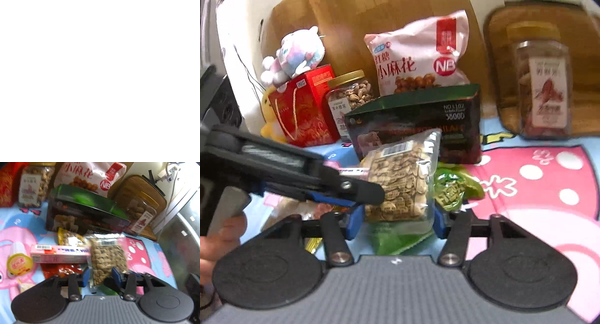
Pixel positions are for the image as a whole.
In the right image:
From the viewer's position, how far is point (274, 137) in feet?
1.845

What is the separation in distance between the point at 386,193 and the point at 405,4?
0.414 m

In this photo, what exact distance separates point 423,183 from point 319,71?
0.417 m

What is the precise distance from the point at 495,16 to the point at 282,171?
428mm

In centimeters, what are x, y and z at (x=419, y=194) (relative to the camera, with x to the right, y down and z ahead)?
(1.7, 2.4, 13.3)

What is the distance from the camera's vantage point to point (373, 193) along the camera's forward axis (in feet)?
0.415

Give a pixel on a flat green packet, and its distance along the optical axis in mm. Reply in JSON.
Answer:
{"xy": [400, 239], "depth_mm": 137}

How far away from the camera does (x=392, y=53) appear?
33.9 cm

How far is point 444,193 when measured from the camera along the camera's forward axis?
0.554ft

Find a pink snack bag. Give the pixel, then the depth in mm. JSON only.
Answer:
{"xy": [417, 55], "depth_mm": 321}

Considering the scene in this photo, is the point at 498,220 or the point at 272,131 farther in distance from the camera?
the point at 272,131

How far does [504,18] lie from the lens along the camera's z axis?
0.792 feet

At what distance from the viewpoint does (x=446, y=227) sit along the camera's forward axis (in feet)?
0.289

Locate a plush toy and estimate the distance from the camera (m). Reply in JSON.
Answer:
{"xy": [297, 55], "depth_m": 0.368}

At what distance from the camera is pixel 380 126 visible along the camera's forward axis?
10.23 inches

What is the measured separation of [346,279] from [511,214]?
150 millimetres

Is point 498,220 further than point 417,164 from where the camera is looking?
No

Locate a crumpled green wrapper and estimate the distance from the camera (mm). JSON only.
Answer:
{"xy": [450, 190], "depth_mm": 171}

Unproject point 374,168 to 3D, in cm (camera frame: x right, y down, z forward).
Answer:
(-2.2, 0.8, 18.8)

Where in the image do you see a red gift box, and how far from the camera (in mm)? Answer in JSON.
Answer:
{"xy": [305, 105], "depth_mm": 415}

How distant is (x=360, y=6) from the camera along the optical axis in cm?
33.9

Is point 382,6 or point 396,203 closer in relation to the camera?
point 396,203
